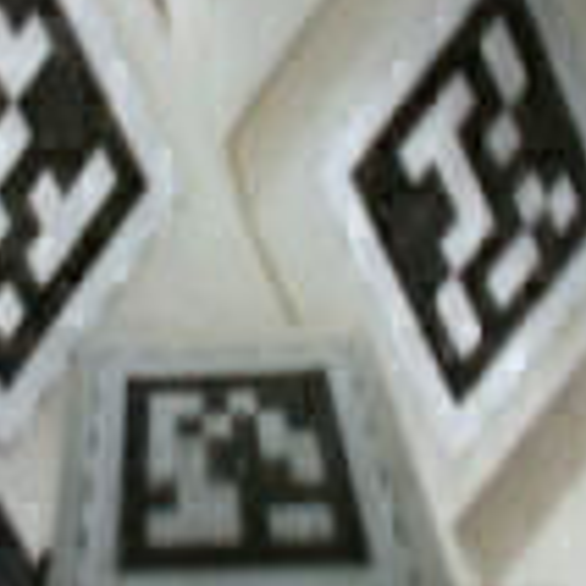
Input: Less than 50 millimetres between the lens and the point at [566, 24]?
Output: no
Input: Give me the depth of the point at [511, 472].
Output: 20.1 centimetres
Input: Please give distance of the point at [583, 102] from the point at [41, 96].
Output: 5.6 centimetres
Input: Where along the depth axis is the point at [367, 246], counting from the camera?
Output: 9.5 centimetres
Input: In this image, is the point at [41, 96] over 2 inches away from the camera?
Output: yes
